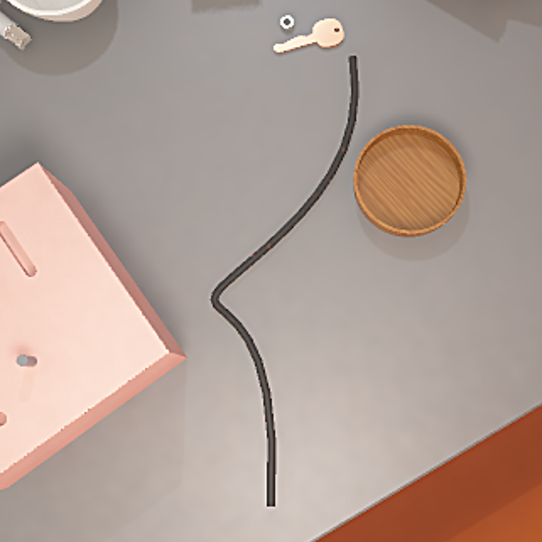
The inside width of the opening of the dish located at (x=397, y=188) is 8 cm.
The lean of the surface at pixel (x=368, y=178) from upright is 90 degrees.
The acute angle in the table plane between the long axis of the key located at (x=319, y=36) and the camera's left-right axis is 17 degrees.
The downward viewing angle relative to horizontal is 80 degrees.
